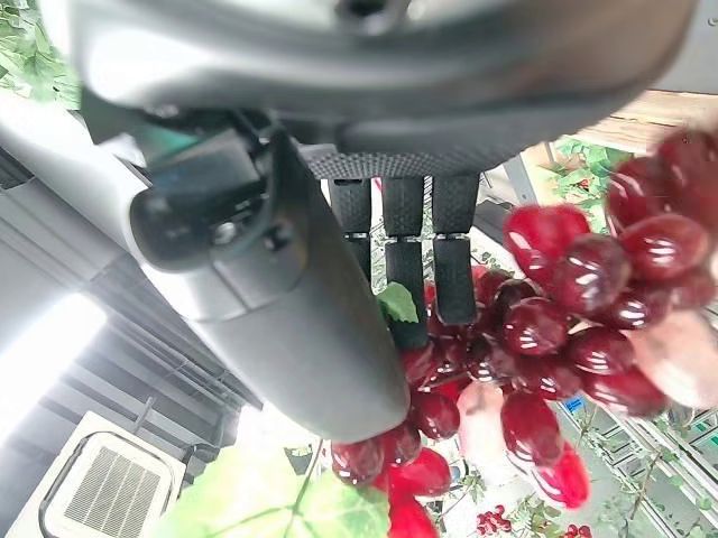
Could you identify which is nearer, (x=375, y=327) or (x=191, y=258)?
(x=191, y=258)

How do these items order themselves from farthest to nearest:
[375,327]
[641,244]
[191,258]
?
[641,244] → [375,327] → [191,258]

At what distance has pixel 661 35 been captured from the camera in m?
0.042

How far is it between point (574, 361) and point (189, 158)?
125 mm

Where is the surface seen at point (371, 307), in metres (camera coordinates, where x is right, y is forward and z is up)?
(0.003, 0.071, -0.006)

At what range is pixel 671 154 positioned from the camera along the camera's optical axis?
11.6cm

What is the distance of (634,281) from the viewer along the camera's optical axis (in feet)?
0.343

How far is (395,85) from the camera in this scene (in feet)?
0.139

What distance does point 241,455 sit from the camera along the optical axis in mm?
112

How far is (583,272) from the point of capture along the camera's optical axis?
103 millimetres

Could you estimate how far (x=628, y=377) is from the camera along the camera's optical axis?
109 millimetres

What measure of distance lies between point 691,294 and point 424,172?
0.094m

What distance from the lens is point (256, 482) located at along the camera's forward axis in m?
0.105

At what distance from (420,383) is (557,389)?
0.149ft

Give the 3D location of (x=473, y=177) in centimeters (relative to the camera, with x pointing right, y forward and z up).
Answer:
(4.2, 12.0, 3.6)

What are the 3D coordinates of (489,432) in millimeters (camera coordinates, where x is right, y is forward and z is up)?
(49, 125, -56)

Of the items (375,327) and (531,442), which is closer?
(375,327)

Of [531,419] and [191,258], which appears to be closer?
[191,258]

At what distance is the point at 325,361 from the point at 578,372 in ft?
0.313

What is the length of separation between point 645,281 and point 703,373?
0.034 metres

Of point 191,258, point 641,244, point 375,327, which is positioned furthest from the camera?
point 641,244

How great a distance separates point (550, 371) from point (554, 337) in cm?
1.3

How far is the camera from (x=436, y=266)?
129 millimetres
